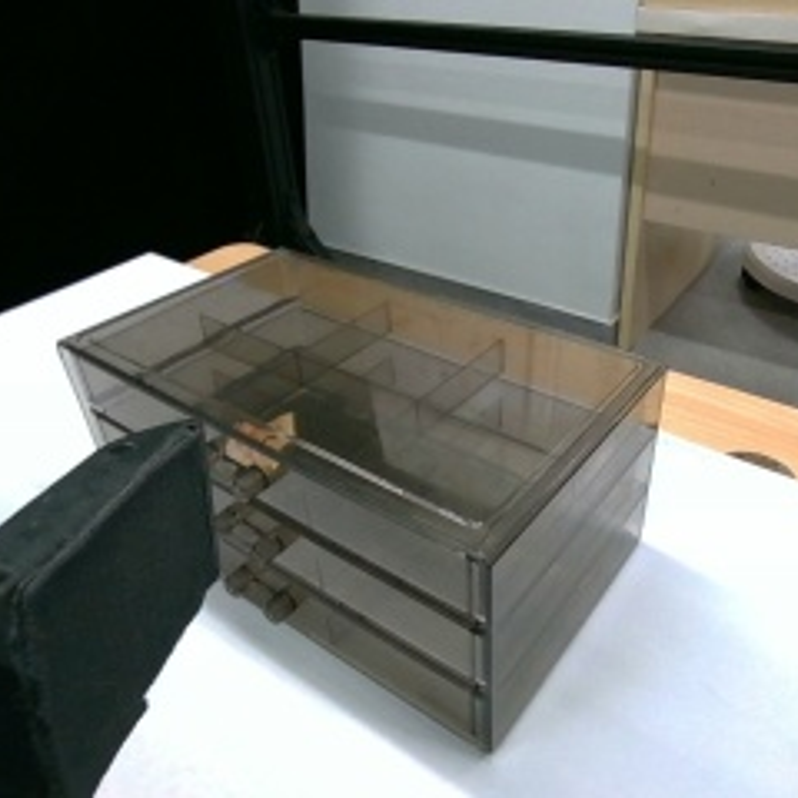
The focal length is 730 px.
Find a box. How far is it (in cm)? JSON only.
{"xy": [380, 540], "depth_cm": 24.0}
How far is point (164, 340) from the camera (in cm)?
35.1
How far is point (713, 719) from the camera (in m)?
0.274
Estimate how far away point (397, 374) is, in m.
0.366
